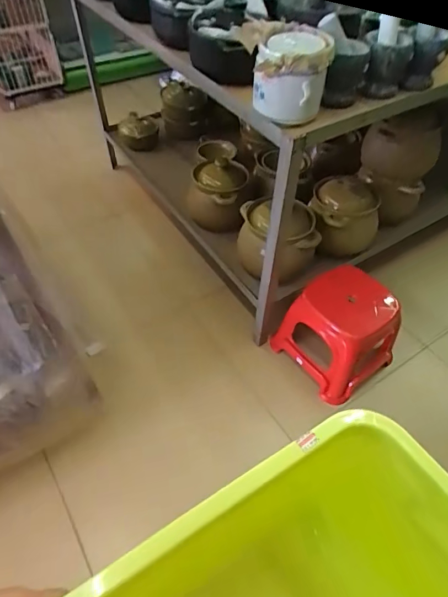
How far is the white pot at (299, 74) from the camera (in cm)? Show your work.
Endpoints: (294, 23), (293, 125)
Physical span ≈ 20.5 cm
Span in pixels = √((294 − 293)² + (125 − 23)²) = 102 px
Focal length ≈ 410 px
Distance = focal length × physical span ÷ span in pixels = 410 × 20.5 ÷ 102 = 82.4 cm
